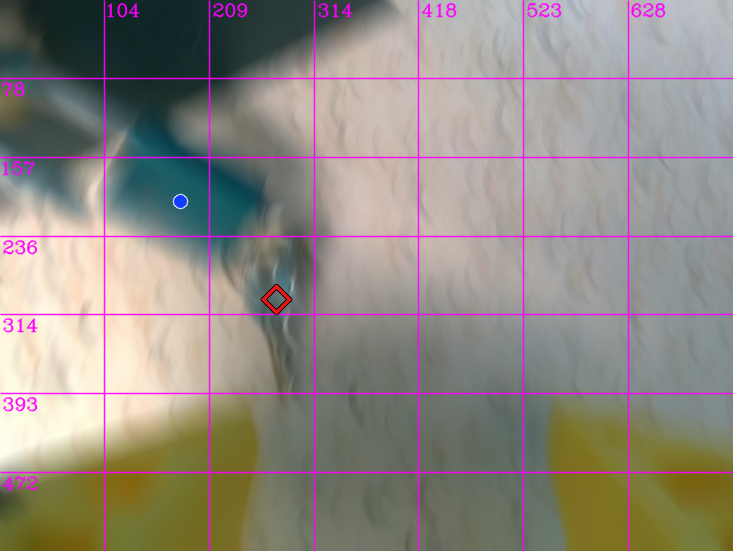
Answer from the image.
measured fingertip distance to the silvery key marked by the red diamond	3.8 cm.
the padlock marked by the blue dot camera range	9.4 cm.
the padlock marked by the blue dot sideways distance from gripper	Left: 4.1 cm.
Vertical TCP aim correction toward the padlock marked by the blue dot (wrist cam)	Up.
